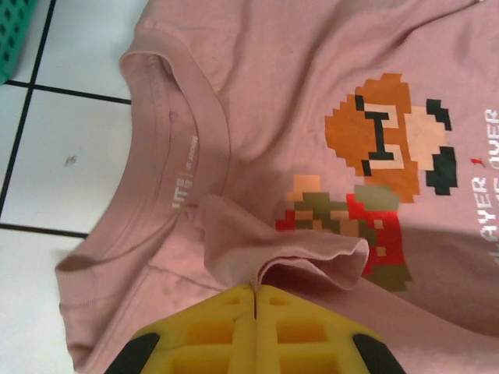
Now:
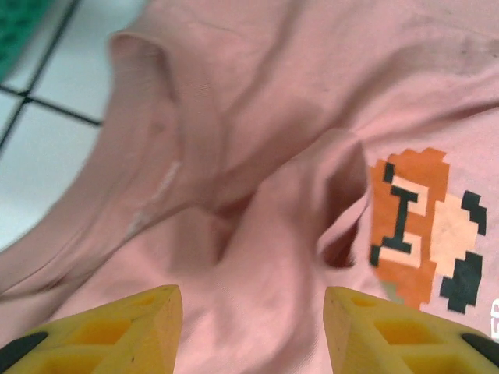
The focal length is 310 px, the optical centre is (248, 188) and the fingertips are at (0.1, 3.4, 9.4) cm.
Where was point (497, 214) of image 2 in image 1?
[457, 112]
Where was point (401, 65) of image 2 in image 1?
[343, 12]
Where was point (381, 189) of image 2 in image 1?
[357, 117]
